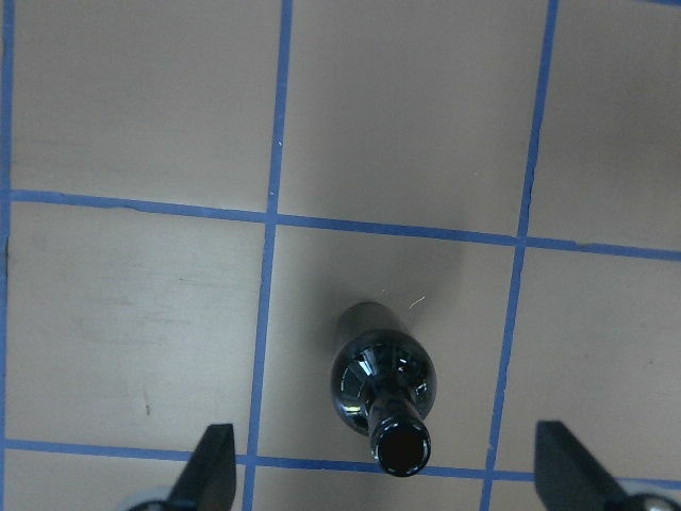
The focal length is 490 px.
For this image, determine the depth of the bottle. Use centimeters. Just the number. Answer: 30.9
The bottle right of the gripper? Answer: yes
